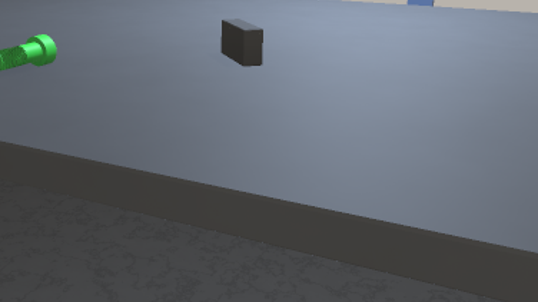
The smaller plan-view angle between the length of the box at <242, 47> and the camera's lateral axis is 66°.
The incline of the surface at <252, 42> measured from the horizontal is 90°.
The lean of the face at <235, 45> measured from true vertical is 0°.
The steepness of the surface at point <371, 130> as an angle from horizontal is 0°.
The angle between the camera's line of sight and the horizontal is 22°.
